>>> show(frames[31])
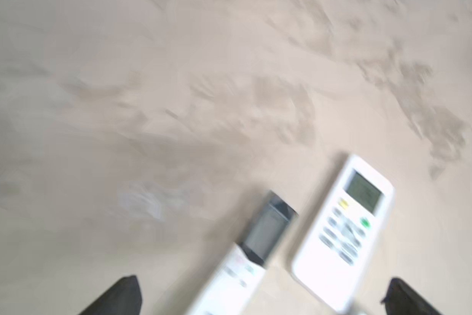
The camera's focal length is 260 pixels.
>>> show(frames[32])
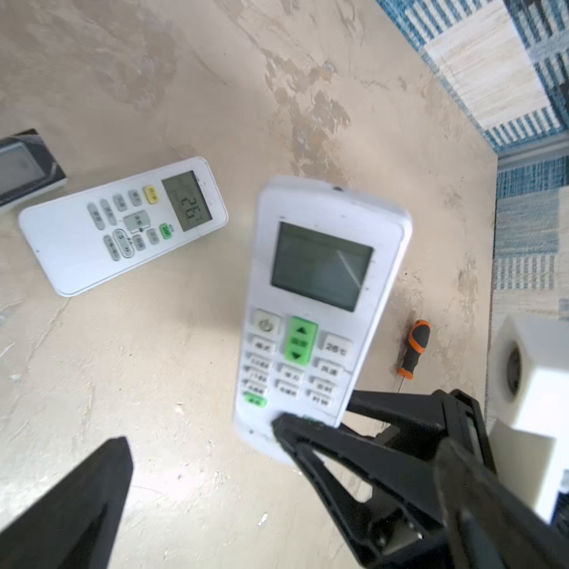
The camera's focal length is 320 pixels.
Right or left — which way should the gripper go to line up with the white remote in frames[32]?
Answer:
left
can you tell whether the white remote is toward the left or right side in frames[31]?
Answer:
right
